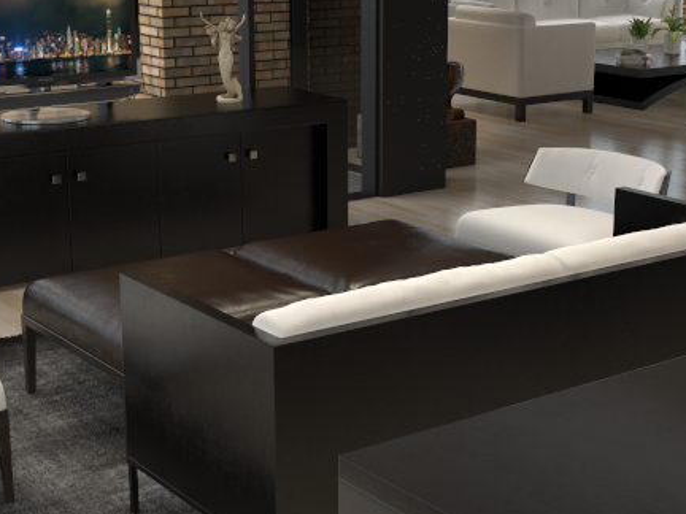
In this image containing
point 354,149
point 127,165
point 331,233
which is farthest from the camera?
point 354,149

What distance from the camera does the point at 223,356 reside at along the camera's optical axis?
356 centimetres

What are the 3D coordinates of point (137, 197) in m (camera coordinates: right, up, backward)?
(-0.98, 0.28, -6.76)

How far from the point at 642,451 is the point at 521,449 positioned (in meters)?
0.16

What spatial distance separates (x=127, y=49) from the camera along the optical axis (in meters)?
6.80

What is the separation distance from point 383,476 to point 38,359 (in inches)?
153

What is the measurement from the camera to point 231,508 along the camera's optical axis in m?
3.65

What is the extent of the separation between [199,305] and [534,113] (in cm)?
815

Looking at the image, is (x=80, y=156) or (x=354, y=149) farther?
(x=354, y=149)

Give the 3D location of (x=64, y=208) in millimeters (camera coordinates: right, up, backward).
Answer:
(-1283, 224, -6552)

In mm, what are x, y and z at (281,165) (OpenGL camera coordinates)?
(-310, 467, -7193)

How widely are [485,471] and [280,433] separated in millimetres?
1620

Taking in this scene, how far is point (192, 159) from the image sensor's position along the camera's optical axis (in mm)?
6886

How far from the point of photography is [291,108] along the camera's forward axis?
705 cm

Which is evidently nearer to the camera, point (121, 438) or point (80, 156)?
point (121, 438)

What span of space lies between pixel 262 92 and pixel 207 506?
401 cm

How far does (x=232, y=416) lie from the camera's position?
3.56m

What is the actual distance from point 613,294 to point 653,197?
104 cm

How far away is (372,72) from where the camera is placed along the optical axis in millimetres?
8232

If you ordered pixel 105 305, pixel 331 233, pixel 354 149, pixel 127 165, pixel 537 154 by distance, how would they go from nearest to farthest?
pixel 105 305, pixel 331 233, pixel 537 154, pixel 127 165, pixel 354 149

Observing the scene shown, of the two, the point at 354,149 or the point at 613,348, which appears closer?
the point at 613,348

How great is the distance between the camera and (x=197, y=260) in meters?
5.14

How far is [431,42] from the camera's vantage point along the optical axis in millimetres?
8346
